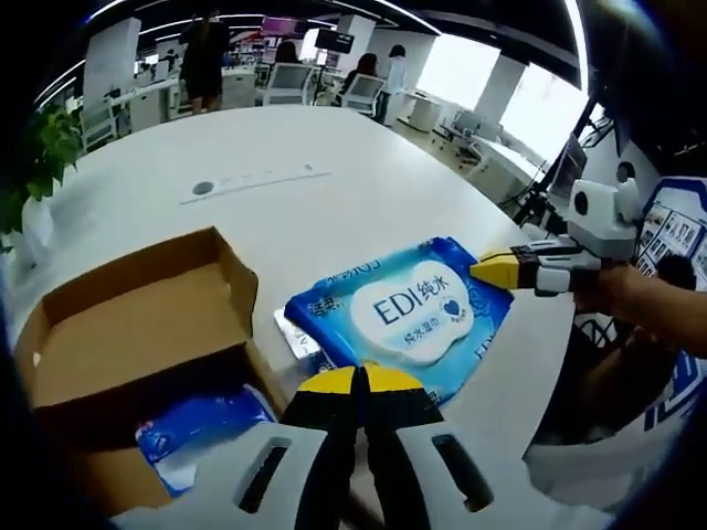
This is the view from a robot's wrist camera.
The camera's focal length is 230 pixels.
**Question:** Which is at a greater distance from the camera, point (489,315) or the white table @ (331,199)?
**Answer:** the white table @ (331,199)

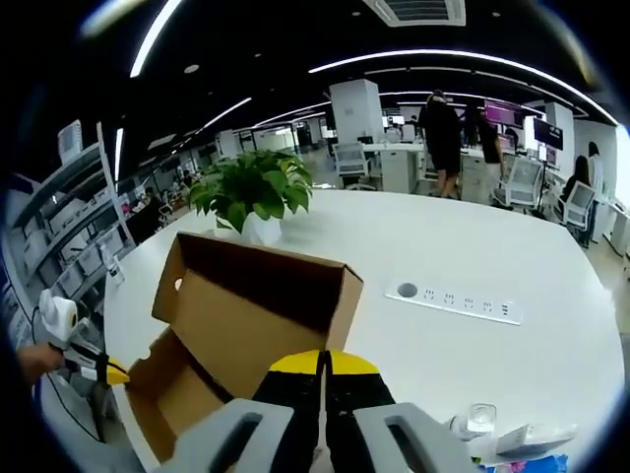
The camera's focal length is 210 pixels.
**Question:** Which is at a greater distance from the camera, the power strip @ (454,301) or the box @ (236,314)?
**Answer:** the power strip

